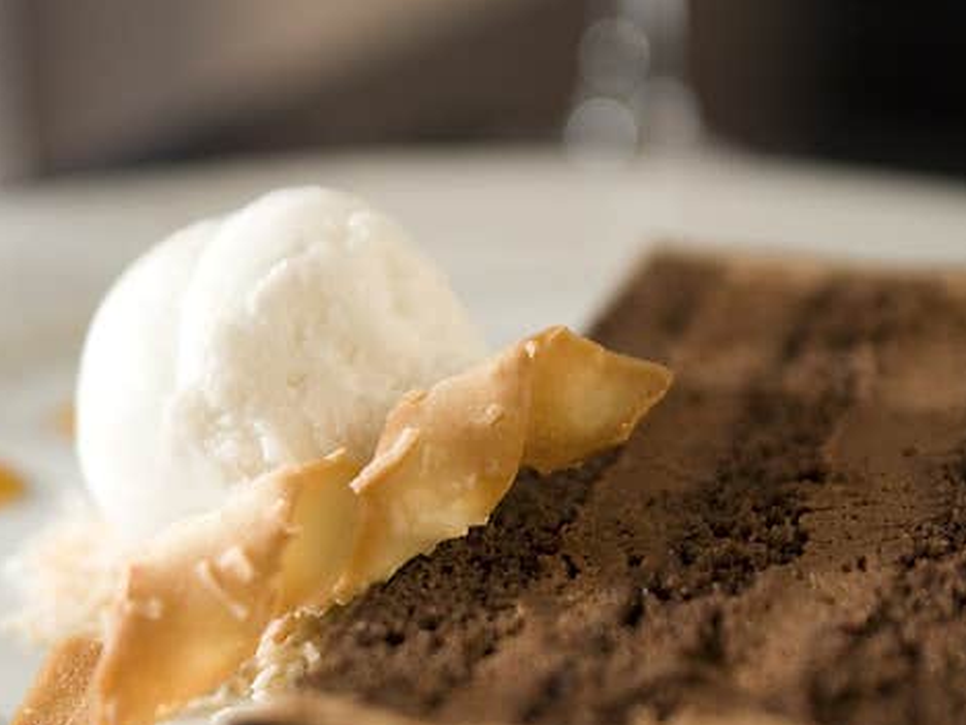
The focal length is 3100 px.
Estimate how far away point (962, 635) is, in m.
0.275
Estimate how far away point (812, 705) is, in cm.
26.5
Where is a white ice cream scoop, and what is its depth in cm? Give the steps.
Location: (259, 354)
Edges: (81, 453), (424, 255)
Apparent span = √((424 − 81)² + (453 − 255)²) = 396 px
Actual span ≈ 4.0 cm
Depth = focal length × actual span / apparent span = 3100 × 4.0 / 396 = 31.3 cm
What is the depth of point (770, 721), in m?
0.263
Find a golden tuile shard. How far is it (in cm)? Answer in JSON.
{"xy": [325, 538], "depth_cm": 29.1}
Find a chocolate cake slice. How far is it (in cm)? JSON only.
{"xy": [779, 618], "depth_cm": 27.9}
